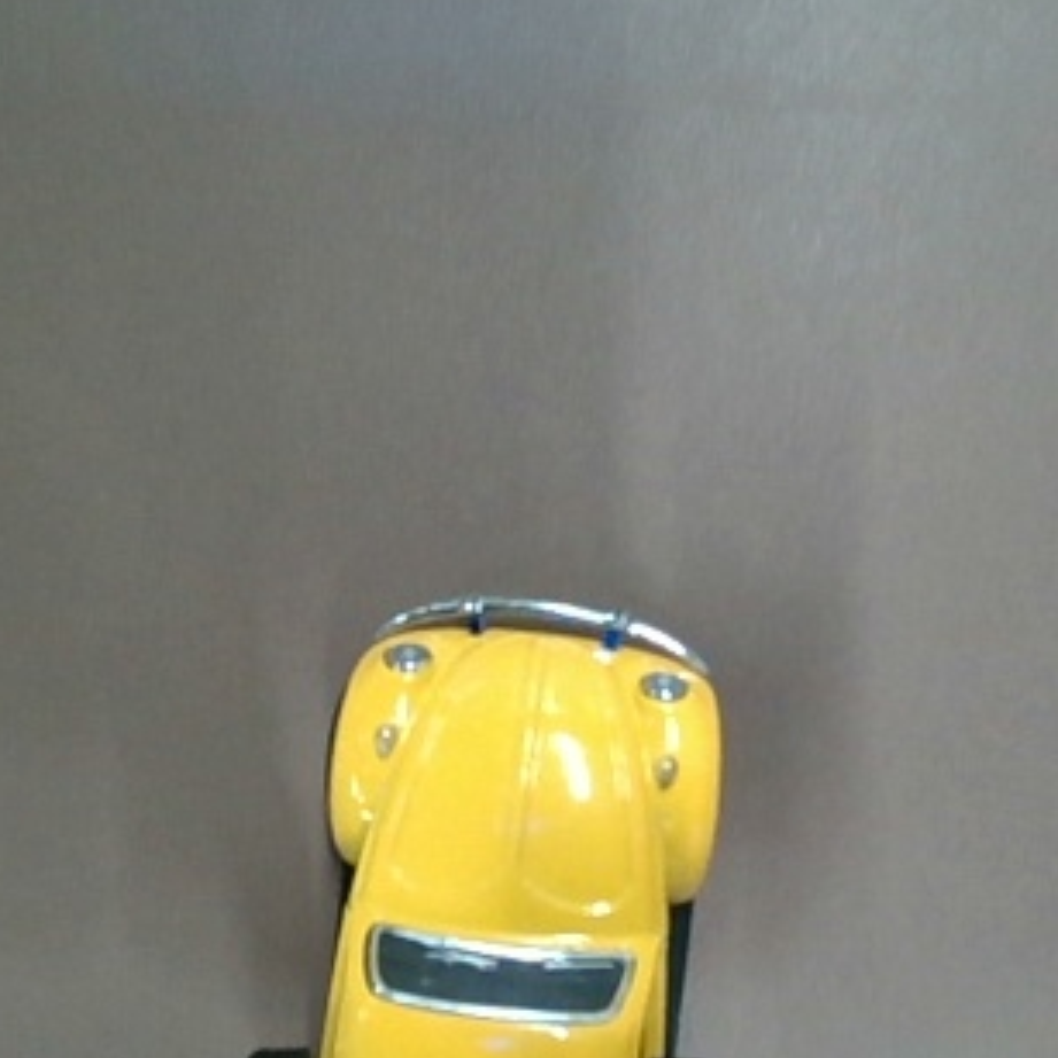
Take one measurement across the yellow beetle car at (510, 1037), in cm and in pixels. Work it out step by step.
Actual size: about 4.0 cm
Opposite edges: (323, 1023), (667, 1050)
Size in the image = sqrt((667 - 323)^2 + (1050 - 1023)^2) = 345 px
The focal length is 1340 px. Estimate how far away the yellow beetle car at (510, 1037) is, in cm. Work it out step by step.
Distance from the camera = focal length * actual size / size in the image = 1340 * 4.0 / 345 = 15.5 cm
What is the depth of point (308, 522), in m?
0.17
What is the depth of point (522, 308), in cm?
16.8
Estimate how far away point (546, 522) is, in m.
0.17
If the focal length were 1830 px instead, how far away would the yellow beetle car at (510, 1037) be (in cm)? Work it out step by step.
Distance from the camera = focal length * actual size / size in the image = 1830 * 4.0 / 345 = 21.2 cm
